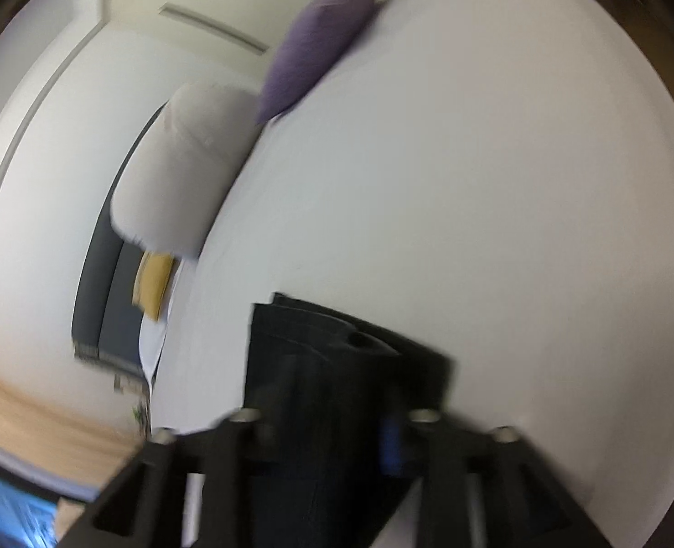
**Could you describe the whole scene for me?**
The tilted, slightly blurry view shows a broad white surface that looks like a bed, with pillows along its far side and a dark headboard-like panel behind them. A piece of dark cloth lies on the white surface, right by the black gripper at the bottom of the picture.

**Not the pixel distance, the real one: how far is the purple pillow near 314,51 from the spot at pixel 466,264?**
Around 54.6 cm.

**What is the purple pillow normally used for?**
Resting or decoration

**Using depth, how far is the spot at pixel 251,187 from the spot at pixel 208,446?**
My estimate is 57.8 cm.

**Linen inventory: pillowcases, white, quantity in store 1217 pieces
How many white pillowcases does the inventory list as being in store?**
The inventory lists 1217 pieces in store.

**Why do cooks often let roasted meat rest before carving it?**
Resting helps the meat hold on to its juices when it is cut.

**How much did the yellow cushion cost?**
I can't tell its price from the photo.

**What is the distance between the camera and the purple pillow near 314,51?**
About 42.8 cm.

